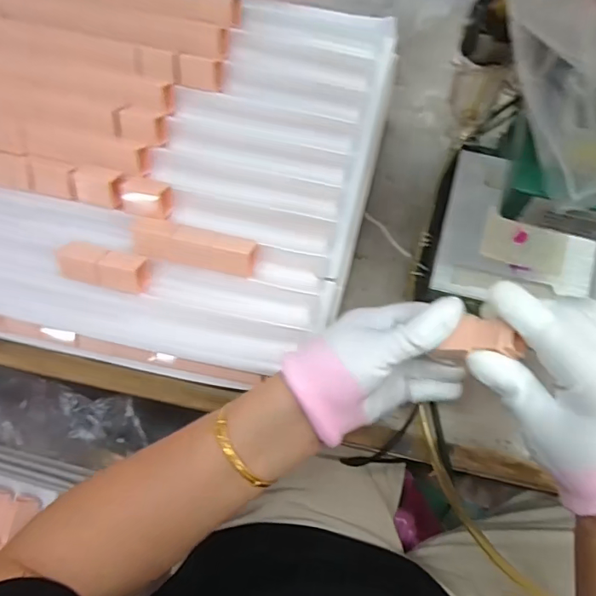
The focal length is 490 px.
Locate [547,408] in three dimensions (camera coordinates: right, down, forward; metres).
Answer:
(0.138, 0.061, 0.252)

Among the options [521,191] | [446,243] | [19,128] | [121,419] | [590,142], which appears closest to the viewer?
[590,142]

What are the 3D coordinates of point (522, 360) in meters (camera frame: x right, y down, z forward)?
(0.130, 0.037, 0.270)

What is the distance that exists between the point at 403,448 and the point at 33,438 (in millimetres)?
492

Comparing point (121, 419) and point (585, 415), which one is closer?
point (585, 415)

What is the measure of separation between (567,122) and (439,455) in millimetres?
248

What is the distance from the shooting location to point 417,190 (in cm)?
44.9

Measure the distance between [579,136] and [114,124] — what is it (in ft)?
1.143

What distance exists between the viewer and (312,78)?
449 mm

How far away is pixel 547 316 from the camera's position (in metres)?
0.251

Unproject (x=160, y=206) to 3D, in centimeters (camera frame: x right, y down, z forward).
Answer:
(-10.2, -6.5, 40.8)

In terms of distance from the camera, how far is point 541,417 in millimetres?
254

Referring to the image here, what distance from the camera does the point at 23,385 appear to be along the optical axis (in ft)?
2.069

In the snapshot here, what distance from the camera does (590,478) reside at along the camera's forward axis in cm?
24.1

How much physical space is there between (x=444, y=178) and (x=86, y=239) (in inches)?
11.69

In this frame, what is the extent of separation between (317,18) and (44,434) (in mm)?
551

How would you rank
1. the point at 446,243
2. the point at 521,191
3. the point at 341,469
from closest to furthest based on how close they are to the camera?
the point at 521,191
the point at 446,243
the point at 341,469

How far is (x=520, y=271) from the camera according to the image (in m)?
0.386

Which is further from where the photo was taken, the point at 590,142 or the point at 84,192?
the point at 84,192

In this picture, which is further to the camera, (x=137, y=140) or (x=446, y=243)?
(x=137, y=140)

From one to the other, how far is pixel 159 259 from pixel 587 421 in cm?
32.3

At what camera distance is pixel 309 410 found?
0.939 feet

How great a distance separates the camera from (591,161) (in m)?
0.228
